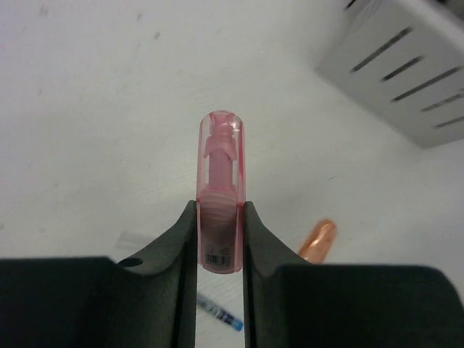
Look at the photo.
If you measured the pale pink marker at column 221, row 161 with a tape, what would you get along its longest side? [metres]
0.085 metres.
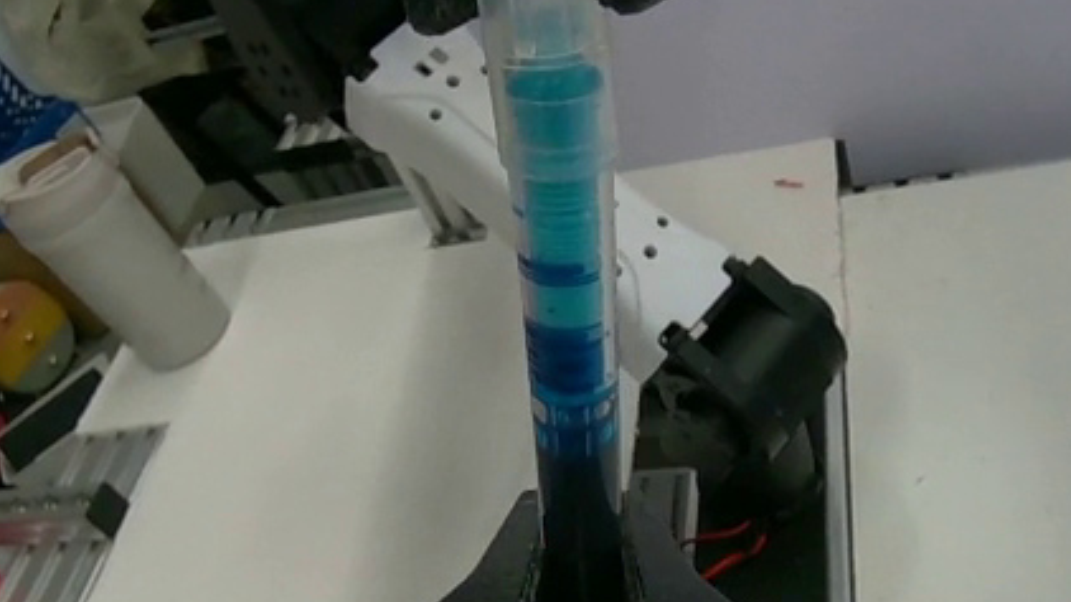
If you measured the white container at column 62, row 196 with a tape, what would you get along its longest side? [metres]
0.193 metres.
